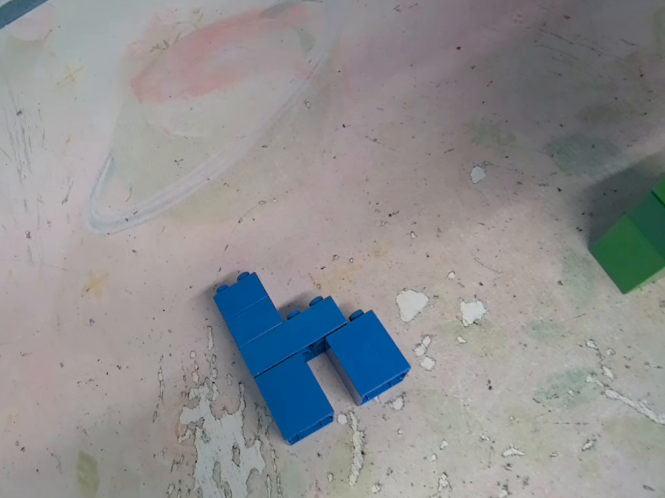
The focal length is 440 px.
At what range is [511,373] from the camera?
11.28 inches

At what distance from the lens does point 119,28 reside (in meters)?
0.423

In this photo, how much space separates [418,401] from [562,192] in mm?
158

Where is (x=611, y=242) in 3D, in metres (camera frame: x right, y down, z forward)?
(0.149, 0.000, 0.298)

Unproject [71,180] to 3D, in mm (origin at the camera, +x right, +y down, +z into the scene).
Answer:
(-223, -56, 353)

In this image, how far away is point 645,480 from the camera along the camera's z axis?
0.869ft

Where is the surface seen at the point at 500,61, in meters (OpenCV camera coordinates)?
(0.113, -0.123, 0.382)

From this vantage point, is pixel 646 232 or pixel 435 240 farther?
pixel 435 240

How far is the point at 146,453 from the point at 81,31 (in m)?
0.388

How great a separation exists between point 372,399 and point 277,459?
0.221ft

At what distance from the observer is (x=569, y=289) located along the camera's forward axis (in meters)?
0.309

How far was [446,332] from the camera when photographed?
296mm

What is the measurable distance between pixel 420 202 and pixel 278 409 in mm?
168

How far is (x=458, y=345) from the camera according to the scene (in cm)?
29.3

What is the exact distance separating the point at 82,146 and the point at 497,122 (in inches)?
12.88

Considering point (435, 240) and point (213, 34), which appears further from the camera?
point (213, 34)

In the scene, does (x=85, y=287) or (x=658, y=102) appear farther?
(x=658, y=102)

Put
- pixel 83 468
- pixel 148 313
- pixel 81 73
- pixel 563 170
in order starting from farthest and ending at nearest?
pixel 81 73 > pixel 563 170 > pixel 148 313 > pixel 83 468

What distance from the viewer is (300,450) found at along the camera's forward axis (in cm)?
26.5

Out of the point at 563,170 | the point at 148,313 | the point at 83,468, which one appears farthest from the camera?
the point at 563,170

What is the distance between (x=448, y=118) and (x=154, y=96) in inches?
9.41

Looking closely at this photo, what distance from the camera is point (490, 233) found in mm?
324

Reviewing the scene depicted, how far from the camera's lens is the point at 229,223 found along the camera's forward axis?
33.2 centimetres
